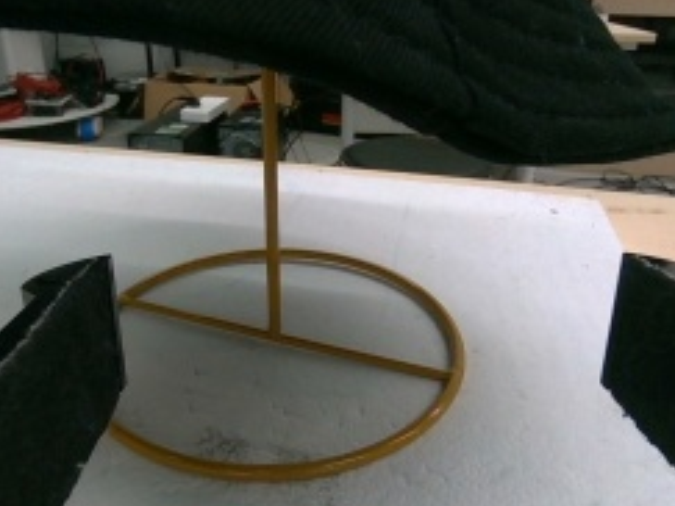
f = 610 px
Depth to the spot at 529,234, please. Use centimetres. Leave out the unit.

37.4

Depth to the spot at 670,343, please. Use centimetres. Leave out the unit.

9.2

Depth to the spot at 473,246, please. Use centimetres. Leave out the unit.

35.7

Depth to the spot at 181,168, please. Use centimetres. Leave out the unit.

46.8

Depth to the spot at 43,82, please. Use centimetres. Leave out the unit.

275.1

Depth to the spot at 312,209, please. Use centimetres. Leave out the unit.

40.1

